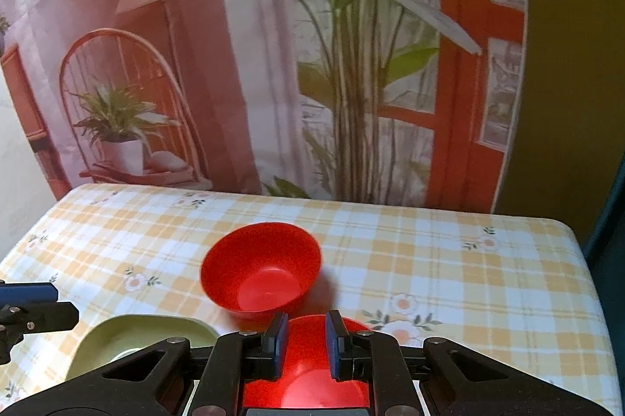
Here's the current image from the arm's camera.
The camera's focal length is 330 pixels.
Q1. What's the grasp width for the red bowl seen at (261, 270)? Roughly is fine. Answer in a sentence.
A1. It's about 0.10 m across.

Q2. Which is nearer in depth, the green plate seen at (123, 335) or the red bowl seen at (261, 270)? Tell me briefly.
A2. Closer: the green plate

